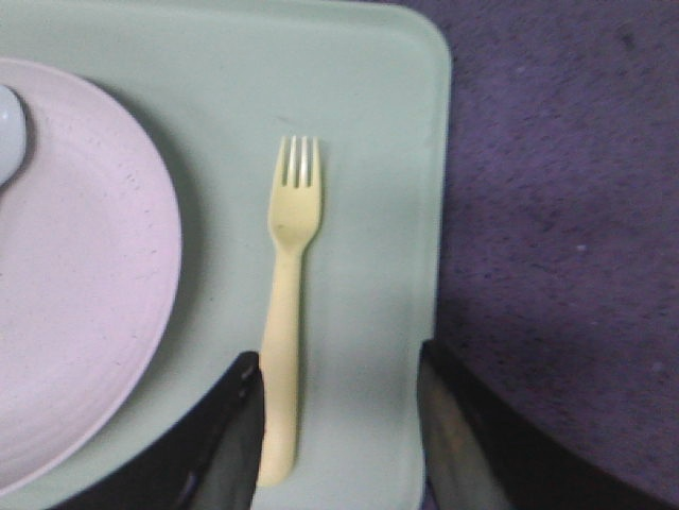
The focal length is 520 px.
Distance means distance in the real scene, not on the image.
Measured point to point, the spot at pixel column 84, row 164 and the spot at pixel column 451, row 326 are 7.8 in apart.
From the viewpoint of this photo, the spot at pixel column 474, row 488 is 3.0 in away.
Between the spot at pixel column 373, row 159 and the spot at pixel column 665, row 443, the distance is 7.4 in.
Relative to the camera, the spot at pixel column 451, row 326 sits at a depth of 9.8 in.
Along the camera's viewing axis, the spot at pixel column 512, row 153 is 10.8 in out.
